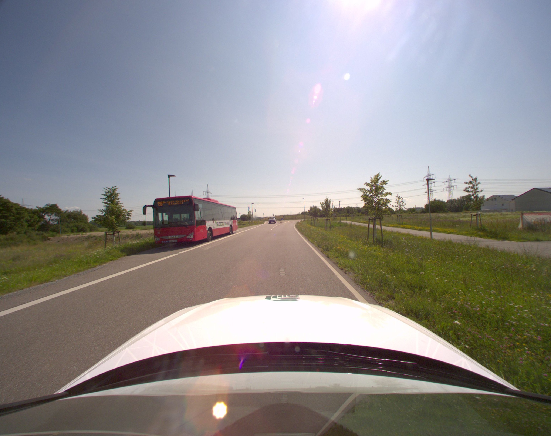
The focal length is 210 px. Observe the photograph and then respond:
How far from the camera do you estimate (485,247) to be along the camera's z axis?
11895mm

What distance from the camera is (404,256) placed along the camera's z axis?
6.59 meters

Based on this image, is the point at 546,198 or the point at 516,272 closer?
the point at 516,272

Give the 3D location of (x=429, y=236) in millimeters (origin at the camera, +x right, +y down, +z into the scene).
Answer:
(12740, 1630, 17504)

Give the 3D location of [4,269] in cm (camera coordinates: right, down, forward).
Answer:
(-2302, 434, 1729)

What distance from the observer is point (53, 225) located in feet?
214

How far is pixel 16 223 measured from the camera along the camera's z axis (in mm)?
56071

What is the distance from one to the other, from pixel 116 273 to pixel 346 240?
1012 cm

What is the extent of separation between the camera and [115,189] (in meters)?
13.0

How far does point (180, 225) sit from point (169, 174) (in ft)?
19.4

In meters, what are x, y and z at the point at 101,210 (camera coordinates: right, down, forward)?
(-10.93, -0.37, 12.69)

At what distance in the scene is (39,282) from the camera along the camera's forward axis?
18.4ft

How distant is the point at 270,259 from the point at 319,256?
1.87 metres

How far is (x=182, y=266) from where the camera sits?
6.63 meters

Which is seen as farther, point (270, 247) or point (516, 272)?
point (270, 247)

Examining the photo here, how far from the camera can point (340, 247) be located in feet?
28.6

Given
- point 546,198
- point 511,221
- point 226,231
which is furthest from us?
point 546,198

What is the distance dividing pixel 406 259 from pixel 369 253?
1457mm

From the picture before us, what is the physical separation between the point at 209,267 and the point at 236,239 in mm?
8486

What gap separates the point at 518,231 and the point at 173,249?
86.4 feet

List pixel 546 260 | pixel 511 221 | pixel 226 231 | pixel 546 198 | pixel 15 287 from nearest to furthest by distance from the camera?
1. pixel 15 287
2. pixel 546 260
3. pixel 226 231
4. pixel 511 221
5. pixel 546 198

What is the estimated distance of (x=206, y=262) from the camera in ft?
23.4

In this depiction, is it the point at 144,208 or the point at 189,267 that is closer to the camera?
the point at 189,267
